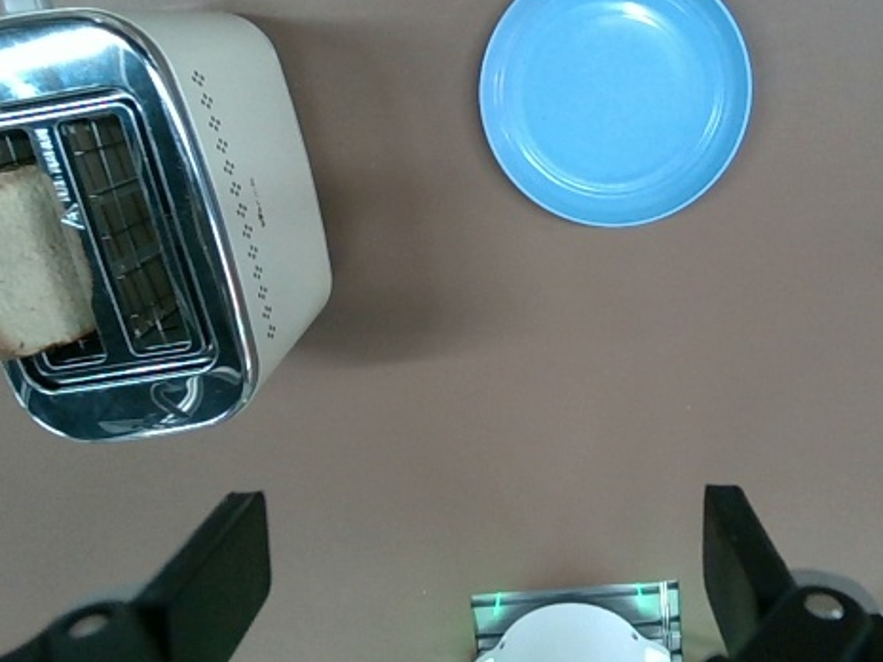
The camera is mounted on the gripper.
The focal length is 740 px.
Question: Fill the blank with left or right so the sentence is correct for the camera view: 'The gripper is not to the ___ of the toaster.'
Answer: left

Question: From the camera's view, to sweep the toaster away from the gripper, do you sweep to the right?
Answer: no

